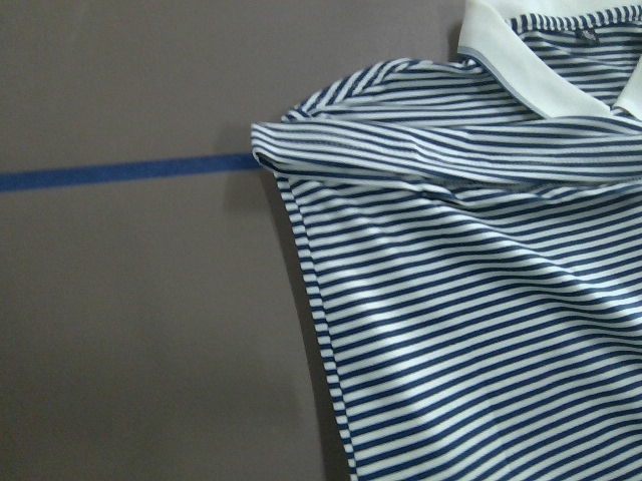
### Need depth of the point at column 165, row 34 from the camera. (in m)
Approximately 0.246 meters.

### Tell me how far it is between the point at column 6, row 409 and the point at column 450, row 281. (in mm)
approx 217 millimeters

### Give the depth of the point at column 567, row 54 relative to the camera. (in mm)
300 millimeters, roughly.

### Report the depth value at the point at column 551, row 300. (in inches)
Estimated at 10.3 inches.

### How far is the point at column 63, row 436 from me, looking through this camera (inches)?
It's roughly 7.8 inches from the lens.

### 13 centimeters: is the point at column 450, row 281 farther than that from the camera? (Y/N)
Y.

